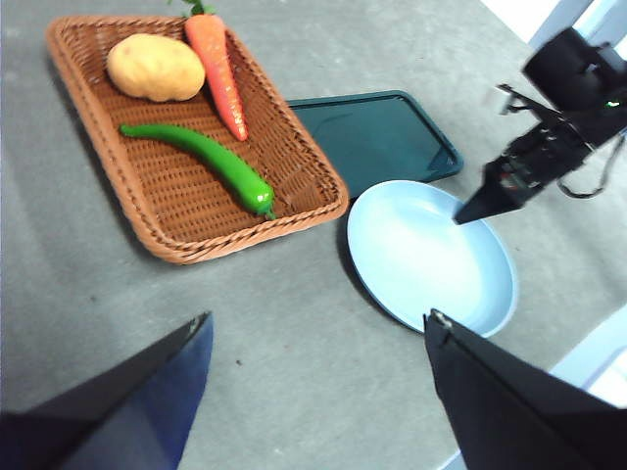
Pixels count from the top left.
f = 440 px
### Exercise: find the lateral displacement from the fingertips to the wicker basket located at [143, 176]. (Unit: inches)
Left by 6.4 inches.

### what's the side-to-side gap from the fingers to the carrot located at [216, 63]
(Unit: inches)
Left by 4.4 inches.

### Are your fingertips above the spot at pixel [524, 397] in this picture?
Yes.

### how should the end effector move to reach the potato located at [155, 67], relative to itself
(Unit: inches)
Left by 6.3 inches; up by 2.9 inches; forward by 13.6 inches.

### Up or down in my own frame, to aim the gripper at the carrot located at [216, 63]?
Up.

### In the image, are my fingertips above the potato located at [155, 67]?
No.

